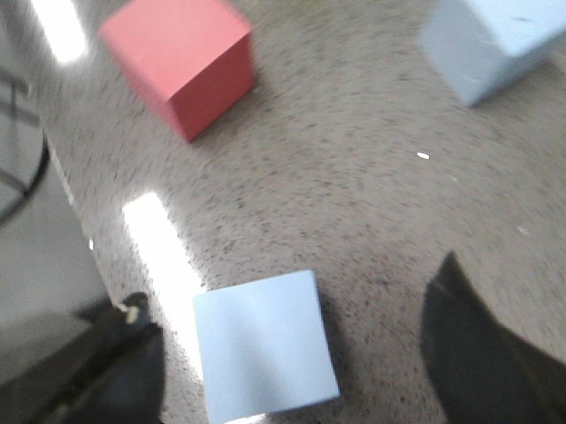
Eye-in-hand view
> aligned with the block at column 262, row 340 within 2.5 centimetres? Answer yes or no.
no
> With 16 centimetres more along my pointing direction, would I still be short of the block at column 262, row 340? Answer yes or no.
no
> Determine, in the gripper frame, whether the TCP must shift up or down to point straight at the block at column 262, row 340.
down
